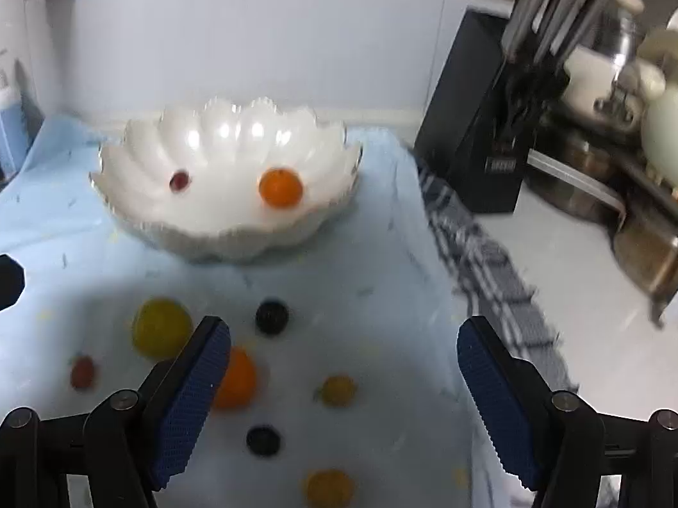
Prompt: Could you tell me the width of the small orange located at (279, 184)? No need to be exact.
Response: 2 inches.

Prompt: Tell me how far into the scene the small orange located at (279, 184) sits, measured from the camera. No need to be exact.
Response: 16 inches.

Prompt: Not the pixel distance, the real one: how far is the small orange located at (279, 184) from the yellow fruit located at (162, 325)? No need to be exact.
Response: 8 inches.

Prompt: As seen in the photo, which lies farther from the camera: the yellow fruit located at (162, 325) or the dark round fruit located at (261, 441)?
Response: The yellow fruit.

